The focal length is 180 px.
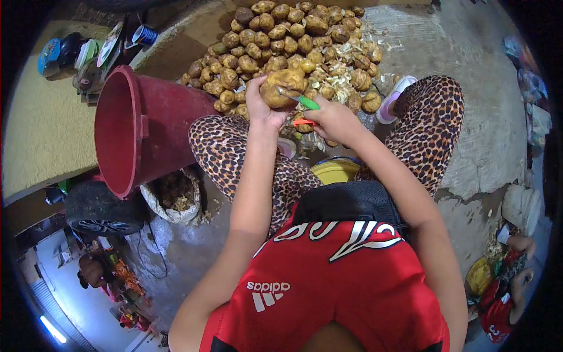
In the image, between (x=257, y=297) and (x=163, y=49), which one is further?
(x=163, y=49)

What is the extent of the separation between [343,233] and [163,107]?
1.805 feet

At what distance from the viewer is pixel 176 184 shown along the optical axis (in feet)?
2.863

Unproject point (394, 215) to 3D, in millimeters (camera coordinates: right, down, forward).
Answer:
(205, 73, 274)

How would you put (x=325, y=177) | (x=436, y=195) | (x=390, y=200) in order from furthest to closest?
(x=436, y=195), (x=325, y=177), (x=390, y=200)

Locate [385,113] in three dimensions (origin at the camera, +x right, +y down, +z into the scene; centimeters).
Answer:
(40.0, -23.3, 58.1)

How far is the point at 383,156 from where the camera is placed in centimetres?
29.3

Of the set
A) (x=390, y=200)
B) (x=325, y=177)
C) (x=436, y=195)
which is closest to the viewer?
(x=390, y=200)

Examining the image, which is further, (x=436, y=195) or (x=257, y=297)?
(x=436, y=195)

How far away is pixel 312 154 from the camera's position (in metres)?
0.782

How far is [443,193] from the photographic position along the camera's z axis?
2.087ft

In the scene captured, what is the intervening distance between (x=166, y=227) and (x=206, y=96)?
38.69 inches

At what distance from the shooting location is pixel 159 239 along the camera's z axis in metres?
1.145

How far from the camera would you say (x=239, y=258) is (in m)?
0.256

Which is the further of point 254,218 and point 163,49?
point 163,49

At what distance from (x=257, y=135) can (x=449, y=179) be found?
0.921 metres

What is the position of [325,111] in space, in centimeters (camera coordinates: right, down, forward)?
(8.0, -11.2, 30.3)

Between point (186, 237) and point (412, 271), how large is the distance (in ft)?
4.093

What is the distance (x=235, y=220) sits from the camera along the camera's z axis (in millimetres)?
334

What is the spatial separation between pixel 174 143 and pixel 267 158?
0.360 meters

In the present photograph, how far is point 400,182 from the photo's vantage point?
0.263m

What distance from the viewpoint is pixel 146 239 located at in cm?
121.1

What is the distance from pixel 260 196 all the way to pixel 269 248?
10.9 centimetres
